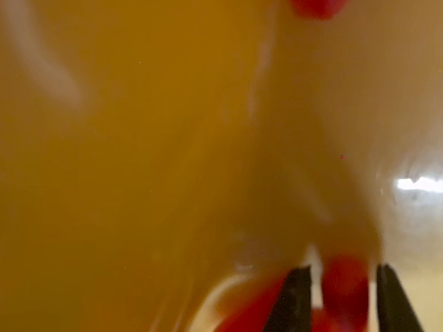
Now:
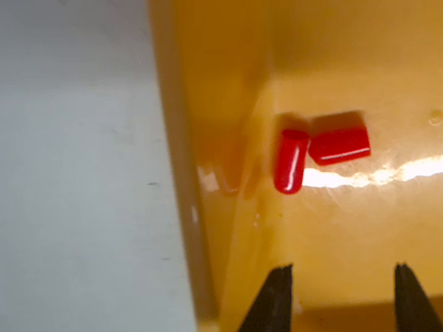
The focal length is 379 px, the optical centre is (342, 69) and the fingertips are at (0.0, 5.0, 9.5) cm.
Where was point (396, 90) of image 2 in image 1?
[416, 274]
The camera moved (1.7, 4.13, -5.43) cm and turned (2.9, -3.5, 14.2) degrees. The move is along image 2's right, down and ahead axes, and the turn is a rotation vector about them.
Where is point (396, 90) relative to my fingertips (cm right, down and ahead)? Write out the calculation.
Same point in image 1: (416, 274)
Lens distortion: small
Corrected for the turn = (416, 274) rotated by (-2.9, 3.5, -14.2) degrees = (496, 275)
Shift in y = 275 - 90 = 185 px
Pixels from centre = 275 - 69 = 206 px
Depth = (focal length * move down - pixels from centre * move ahead) / shift = (379 * 4.13 - 206 * (-5.43)) / 185 = (1565.27 - (-1118.58)) / 185 = 2683.85 / 185 = 14.5 cm
Right of the camera = (x - centre x) * depth / focal length = (396 - 342) * 14.5 / 379 = 2.1 cm
Down from the camera = (y - centre y) * depth / focal length = (90 - 69) * 14.5 / 379 = 0.8 cm
From the fingertips = (right, down, depth) - fingertips = (2.1, 0.8, 14.5) - (0.0, 5.0, 9.5) = (2.1, -4.2, 5.0) cm
Between the fingers? no
